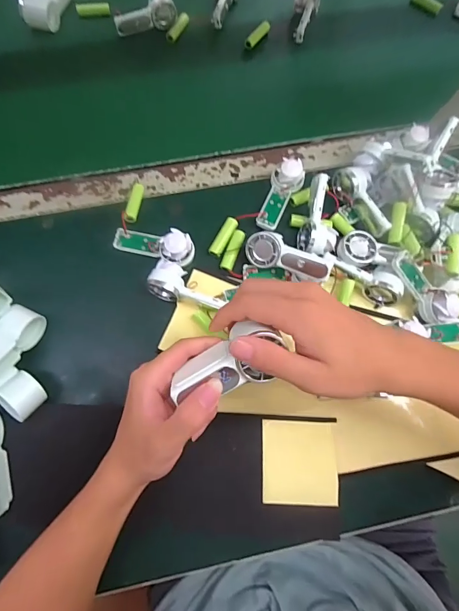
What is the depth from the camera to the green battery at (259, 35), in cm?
55.8
